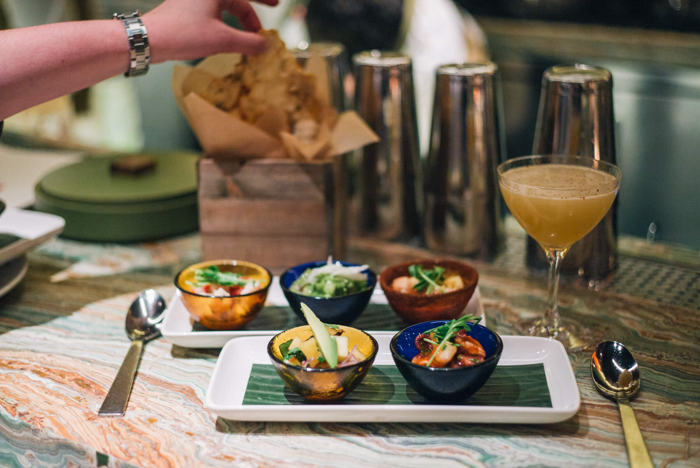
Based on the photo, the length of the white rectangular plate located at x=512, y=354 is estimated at 0.255 m.
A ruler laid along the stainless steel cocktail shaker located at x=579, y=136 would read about 0.185 m.
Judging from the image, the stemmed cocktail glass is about 0.141 m long.
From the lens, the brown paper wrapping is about 0.822 m away.
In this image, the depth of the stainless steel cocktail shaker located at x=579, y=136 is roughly 0.783 m.
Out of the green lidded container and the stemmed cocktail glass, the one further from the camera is the green lidded container.
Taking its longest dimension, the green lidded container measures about 0.158 m.
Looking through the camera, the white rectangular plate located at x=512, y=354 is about 0.687 m away.
